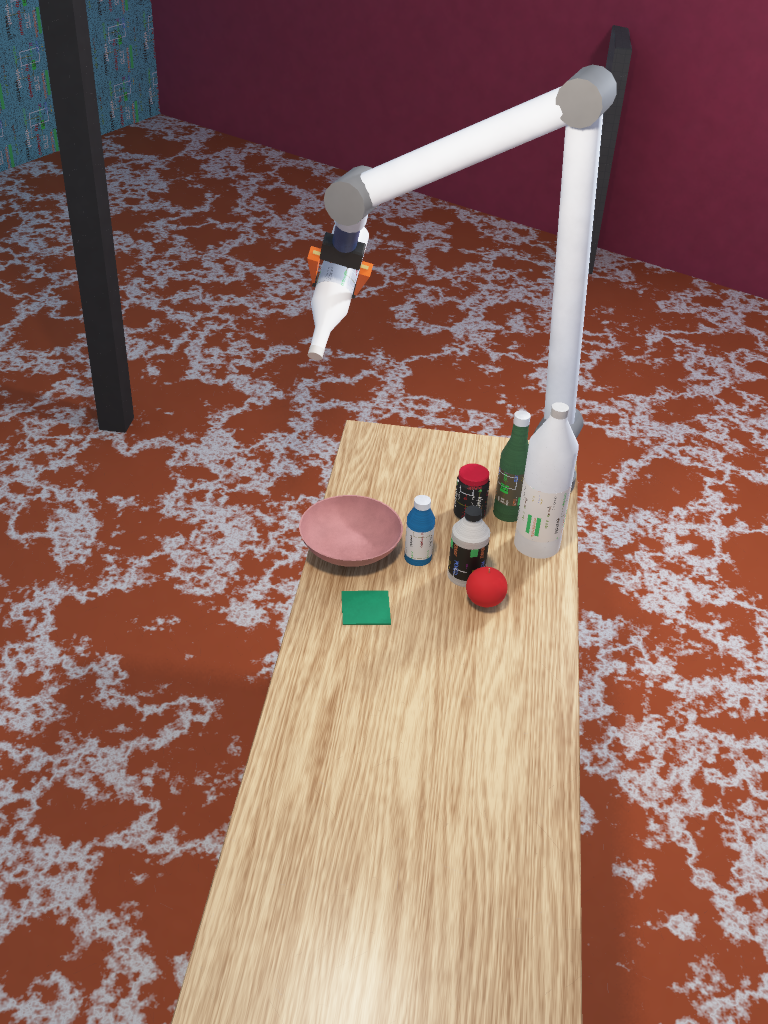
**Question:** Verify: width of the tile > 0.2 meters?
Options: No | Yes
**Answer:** No

